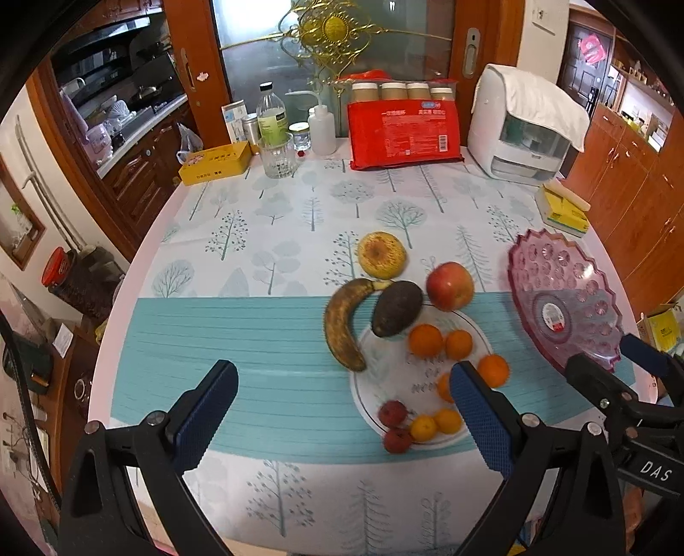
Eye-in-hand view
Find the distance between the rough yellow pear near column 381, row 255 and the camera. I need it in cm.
35.8
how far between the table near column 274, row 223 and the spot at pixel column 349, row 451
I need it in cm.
39.6
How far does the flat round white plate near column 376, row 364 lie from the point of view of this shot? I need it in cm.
32.6
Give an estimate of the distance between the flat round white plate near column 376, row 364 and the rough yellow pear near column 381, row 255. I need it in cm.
14.7
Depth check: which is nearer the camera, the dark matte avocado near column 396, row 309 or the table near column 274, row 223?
dark matte avocado
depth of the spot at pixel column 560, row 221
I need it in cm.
43.3
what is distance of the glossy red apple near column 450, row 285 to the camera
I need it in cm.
32.5
